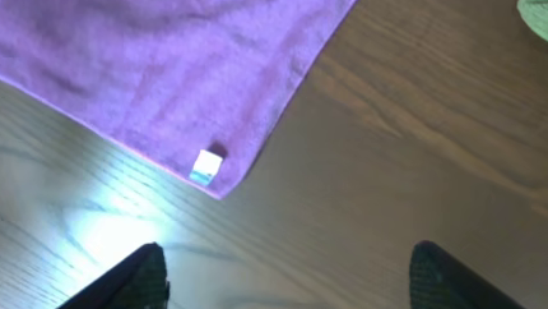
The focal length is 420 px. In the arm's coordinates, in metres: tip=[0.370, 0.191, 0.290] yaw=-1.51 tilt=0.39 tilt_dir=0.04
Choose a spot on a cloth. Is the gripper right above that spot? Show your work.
Cloth: pixel (175, 0)
Going straight down, the gripper lands at: (281, 145)
Gap right in the picture ≈ -0.100 m
Gap up in the picture ≈ 0.134 m
Picture right, in the arm's axes = (cos(yaw), sin(yaw)) = (cos(-1.51), sin(-1.51)) = (0.061, -0.998)
Picture up, in the arm's axes = (-sin(yaw), cos(yaw)) = (0.998, 0.061)
Move = gap right × picture right + gap up × picture up = -0.100 × (0.061, -0.998) + 0.134 × (0.998, 0.061) = (0.128, 0.108) m
New position = tip + move = (0.370, 0.191) + (0.128, 0.108) = (0.498, 0.299) m
Length of the move = √(0.128² + 0.108²) = 0.167 m
Lined up (within 0.02 m)? 0.167 ≥ 0.02, so no
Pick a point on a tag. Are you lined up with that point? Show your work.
Tag: pixel (208, 161)
Going straight down, the gripper lands at: (281, 145)
Gap right in the picture ≈ -0.069 m
Gap up in the picture ≈ -0.015 m
Picture right, in the arm's axes = (cos(yaw), sin(yaw)) = (cos(-1.51), sin(-1.51)) = (0.061, -0.998)
Picture up, in the arm's axes = (-sin(yaw), cos(yaw)) = (0.998, 0.061)
Move = gap right × picture right + gap up × picture up = -0.069 × (0.061, -0.998) + (-0.015) × (0.998, 0.061) = (-0.019, 0.068) m
New position = tip + move = (0.370, 0.191) + (-0.019, 0.068) = (0.351, 0.259) m
Length of the move = √((-0.019)² + 0.068²) = 0.071 m
Lined up (within 0.02 m)? 0.071 ≥ 0.02, so no
